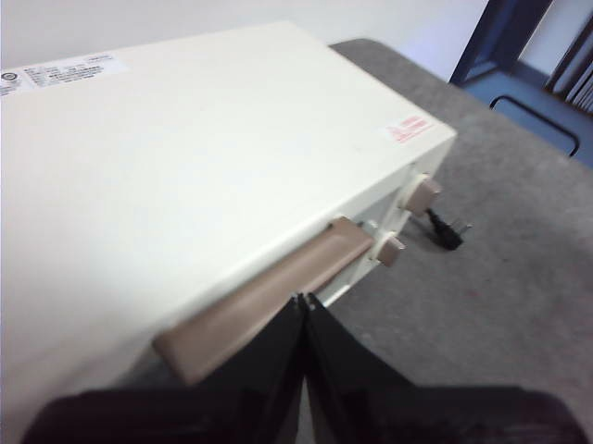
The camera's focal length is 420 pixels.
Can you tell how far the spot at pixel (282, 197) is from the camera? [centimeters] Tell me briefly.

25.3 cm or so.

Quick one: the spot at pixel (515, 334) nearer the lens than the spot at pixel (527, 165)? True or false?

true

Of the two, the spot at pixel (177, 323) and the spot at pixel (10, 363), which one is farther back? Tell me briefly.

The farther one is the spot at pixel (177, 323).

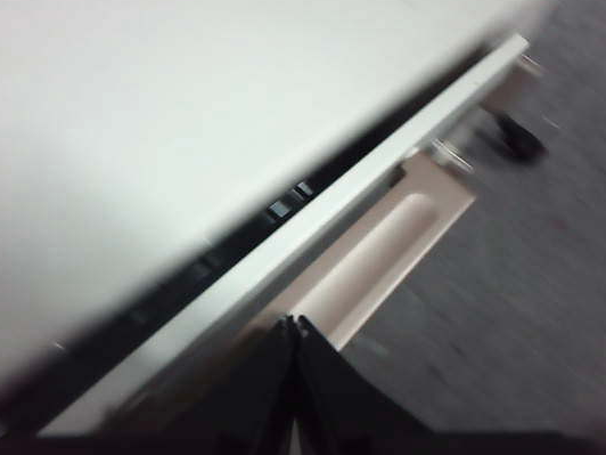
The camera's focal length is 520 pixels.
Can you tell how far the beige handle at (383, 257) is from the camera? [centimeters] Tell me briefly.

15.8 cm or so.

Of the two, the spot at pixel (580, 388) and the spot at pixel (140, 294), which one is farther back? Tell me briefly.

The farther one is the spot at pixel (580, 388).

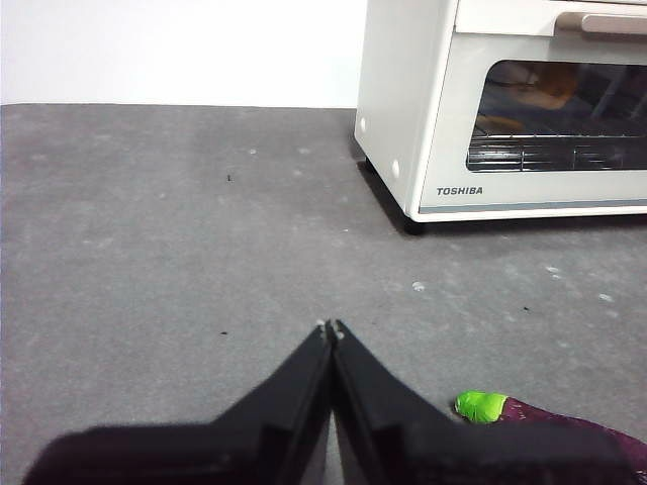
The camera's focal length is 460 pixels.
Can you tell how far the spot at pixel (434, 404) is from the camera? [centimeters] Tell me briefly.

26.8 cm or so.

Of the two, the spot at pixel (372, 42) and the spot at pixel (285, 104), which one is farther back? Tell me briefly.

The farther one is the spot at pixel (285, 104).

